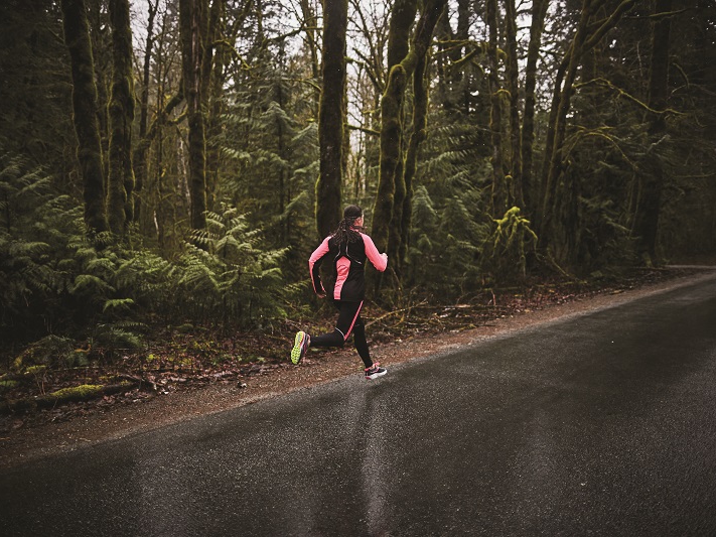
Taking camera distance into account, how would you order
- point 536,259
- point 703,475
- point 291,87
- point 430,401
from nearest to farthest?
point 703,475 → point 430,401 → point 291,87 → point 536,259

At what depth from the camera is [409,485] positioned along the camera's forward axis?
3.05 metres

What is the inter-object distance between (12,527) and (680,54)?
28.1 meters

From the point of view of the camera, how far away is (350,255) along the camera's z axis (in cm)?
525

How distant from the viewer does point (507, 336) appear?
7993mm

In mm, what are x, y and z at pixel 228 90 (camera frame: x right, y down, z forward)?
(-5367, -7349, 16767)

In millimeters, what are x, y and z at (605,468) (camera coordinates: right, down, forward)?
(1937, 1569, 3254)

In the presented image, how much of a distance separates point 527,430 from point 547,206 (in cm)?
1381

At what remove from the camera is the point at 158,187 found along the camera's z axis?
19.8 meters

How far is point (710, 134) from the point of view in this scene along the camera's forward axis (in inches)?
1090

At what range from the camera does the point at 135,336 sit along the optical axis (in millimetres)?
6509

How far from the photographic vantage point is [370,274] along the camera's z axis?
10370 mm

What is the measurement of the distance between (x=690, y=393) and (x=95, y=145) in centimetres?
979

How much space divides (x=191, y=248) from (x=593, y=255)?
15.2 meters

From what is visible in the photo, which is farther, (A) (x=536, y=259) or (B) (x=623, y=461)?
(A) (x=536, y=259)

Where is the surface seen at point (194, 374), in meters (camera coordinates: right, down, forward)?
(-2.31, 1.50, 5.74)

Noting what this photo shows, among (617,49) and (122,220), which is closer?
(122,220)

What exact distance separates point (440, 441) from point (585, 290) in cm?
1276

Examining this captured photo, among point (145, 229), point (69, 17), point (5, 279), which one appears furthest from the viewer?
point (145, 229)

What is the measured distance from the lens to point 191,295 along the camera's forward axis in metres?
7.97

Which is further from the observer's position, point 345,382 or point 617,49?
point 617,49

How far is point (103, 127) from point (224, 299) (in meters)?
8.96

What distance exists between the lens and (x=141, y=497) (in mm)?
2897
